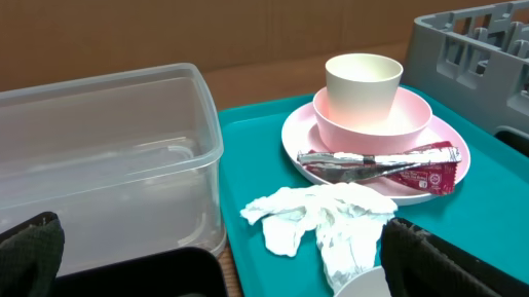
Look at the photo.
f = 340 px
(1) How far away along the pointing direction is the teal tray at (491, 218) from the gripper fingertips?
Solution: 5.6 inches
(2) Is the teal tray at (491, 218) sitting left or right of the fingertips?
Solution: right
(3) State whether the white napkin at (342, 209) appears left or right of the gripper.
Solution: right
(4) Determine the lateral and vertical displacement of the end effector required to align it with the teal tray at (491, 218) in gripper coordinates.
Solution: right 8.9 inches and down 5.1 inches
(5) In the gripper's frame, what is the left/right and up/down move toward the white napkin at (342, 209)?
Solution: right 3.9 inches and down 4.8 inches
